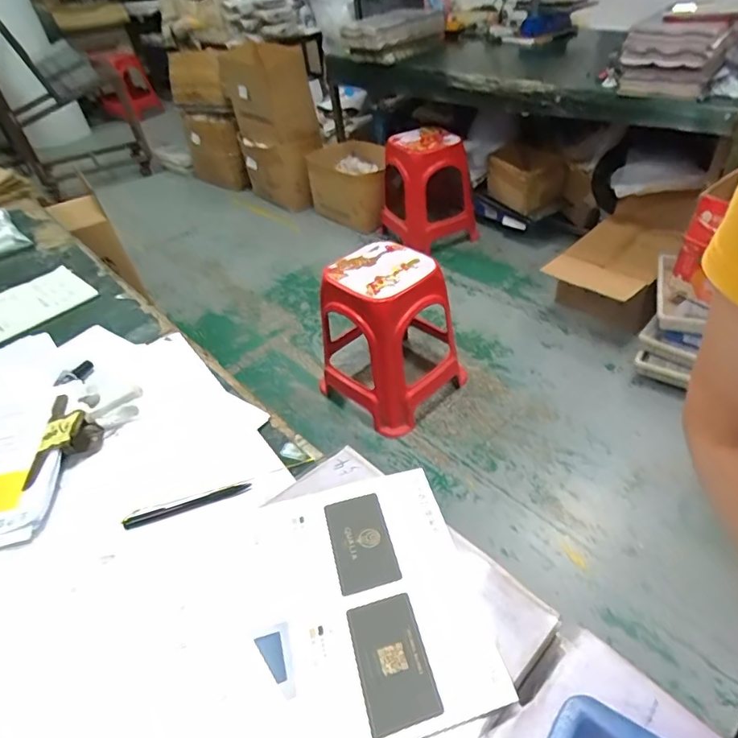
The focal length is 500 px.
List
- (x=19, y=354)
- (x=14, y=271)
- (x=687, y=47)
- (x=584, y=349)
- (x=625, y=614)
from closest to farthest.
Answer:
1. (x=19, y=354)
2. (x=14, y=271)
3. (x=625, y=614)
4. (x=687, y=47)
5. (x=584, y=349)

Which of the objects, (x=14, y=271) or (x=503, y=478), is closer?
(x=14, y=271)

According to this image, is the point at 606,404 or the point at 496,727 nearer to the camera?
the point at 496,727

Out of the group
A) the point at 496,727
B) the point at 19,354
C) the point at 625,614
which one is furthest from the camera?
the point at 625,614

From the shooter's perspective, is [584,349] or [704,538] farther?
[584,349]

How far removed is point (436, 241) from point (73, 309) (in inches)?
68.54

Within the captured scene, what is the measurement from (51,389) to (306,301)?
150.8 cm

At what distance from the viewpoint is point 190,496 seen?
0.580m

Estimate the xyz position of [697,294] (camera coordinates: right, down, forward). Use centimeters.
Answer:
(101.9, -22.9, 145.3)

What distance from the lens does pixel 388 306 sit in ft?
4.595

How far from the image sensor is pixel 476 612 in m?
0.375

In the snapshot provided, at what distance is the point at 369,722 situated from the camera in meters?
0.328

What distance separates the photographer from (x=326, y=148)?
7.969ft

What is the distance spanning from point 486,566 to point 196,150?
2.577 metres

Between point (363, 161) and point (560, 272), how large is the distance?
3.821ft

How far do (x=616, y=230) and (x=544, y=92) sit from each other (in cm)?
58.2

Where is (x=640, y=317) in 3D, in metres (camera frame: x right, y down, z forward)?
(1.044, -0.197, 1.819)

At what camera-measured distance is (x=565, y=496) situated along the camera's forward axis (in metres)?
1.371

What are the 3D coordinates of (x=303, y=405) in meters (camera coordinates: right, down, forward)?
(-0.218, 0.127, 1.743)

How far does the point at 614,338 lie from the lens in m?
1.834

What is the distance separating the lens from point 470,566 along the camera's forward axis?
15.88 inches

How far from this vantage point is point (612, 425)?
4.944 ft

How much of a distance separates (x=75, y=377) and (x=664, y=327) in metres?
1.595
